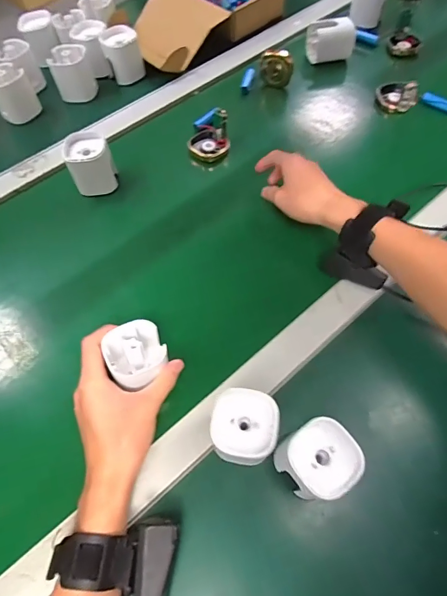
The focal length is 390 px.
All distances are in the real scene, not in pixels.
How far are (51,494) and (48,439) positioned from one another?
2.18 inches

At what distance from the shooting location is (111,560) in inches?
11.56

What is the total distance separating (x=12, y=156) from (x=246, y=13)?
0.481 m

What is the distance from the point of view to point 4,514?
0.378 m

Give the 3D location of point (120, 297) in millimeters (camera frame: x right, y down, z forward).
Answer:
(-134, 0, 505)

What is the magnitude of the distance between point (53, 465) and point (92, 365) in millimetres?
153

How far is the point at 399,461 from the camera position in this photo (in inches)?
15.99

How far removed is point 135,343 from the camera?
359 mm

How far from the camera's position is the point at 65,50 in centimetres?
60.7

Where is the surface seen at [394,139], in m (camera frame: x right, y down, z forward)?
(0.278, -0.258, 0.630)

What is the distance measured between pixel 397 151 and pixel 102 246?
1.614 feet

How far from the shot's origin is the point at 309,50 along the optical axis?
0.688m

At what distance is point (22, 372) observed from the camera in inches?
16.82

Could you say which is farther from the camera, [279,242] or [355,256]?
[279,242]

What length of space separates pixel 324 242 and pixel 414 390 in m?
0.197

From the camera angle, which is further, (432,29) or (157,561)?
(432,29)

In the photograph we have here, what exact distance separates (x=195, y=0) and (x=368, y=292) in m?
0.628

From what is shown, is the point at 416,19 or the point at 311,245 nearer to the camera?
the point at 311,245

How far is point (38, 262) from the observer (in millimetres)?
492

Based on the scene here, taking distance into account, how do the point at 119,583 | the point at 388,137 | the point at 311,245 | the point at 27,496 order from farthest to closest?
the point at 388,137 → the point at 311,245 → the point at 27,496 → the point at 119,583

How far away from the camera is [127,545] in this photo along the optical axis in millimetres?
304

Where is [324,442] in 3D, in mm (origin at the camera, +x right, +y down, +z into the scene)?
(84, 119, 319)

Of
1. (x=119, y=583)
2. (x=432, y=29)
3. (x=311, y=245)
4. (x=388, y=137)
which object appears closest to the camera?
(x=119, y=583)
